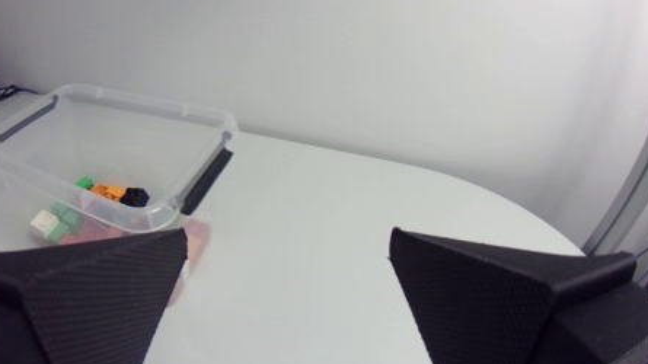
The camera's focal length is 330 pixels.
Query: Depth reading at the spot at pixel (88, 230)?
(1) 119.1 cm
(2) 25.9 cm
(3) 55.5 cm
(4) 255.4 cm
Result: (2)
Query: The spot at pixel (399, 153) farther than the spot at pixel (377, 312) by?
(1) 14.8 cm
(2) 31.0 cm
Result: (2)
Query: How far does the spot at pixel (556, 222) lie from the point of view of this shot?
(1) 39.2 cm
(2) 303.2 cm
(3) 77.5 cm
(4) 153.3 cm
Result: (3)
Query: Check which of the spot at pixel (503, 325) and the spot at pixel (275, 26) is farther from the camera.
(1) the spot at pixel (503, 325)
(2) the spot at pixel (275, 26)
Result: (2)
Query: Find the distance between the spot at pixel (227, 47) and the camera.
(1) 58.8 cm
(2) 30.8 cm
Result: (1)
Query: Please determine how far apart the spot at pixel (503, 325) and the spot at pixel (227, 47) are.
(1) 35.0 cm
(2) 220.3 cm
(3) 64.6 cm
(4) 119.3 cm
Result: (3)
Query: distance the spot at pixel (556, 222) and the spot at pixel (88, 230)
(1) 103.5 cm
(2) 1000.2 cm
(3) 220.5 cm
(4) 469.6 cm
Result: (1)
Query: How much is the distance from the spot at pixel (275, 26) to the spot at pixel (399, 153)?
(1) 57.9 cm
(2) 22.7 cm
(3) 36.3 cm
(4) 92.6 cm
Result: (3)
